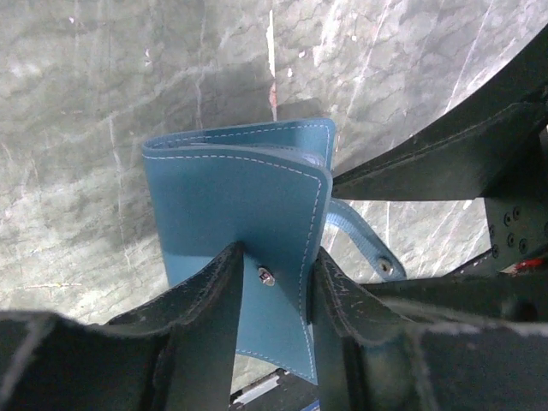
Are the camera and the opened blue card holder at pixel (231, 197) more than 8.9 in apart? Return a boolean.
False
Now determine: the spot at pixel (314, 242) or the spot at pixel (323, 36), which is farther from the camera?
Of the spot at pixel (314, 242) and the spot at pixel (323, 36), the one farther from the camera is the spot at pixel (323, 36).
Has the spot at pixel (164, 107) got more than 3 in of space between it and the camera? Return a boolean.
True
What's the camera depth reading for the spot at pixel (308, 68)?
The spot at pixel (308, 68) sits 6.4 in from the camera.
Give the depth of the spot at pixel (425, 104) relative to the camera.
By my estimate, the spot at pixel (425, 104) is 8.3 in from the camera.
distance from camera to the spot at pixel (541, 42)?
Looking through the camera, the spot at pixel (541, 42) is about 4.6 in away.
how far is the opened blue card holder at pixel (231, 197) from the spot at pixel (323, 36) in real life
In the real scene, the spot at pixel (323, 36) and the opened blue card holder at pixel (231, 197) are separated by 3.3 in, point to point.
